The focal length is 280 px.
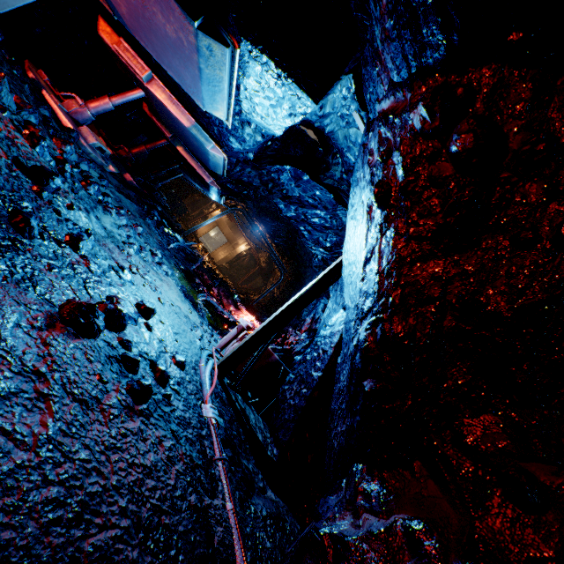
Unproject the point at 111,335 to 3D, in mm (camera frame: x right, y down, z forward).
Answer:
(-1265, 395, 2092)

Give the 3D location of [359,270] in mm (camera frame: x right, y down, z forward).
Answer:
(701, -107, 2533)

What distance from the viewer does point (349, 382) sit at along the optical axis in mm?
2389

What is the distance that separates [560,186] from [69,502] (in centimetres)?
261

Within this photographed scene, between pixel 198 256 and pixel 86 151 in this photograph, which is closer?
pixel 86 151

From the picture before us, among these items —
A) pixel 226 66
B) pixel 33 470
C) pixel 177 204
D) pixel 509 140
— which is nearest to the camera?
pixel 33 470

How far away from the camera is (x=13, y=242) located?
174cm

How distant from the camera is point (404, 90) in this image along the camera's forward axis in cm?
213

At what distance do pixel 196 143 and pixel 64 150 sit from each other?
2740 mm

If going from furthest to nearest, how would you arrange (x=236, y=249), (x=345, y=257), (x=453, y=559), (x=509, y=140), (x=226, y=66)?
1. (x=236, y=249)
2. (x=345, y=257)
3. (x=226, y=66)
4. (x=509, y=140)
5. (x=453, y=559)

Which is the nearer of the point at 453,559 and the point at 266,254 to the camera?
the point at 453,559

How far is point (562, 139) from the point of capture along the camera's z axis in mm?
1430

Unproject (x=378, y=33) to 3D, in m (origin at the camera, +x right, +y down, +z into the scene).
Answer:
(0.80, -2.07, 2.34)

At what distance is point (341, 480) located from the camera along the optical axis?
228cm

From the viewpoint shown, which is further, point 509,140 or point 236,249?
point 236,249

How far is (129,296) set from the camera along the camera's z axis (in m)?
2.88

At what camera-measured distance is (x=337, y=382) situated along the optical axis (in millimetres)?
3039

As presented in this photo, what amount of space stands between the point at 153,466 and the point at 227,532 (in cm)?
74

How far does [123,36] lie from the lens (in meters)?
5.34

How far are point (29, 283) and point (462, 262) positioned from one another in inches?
103

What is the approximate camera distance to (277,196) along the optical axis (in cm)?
800

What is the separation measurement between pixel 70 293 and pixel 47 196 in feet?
3.46

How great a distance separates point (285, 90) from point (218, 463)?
3709mm
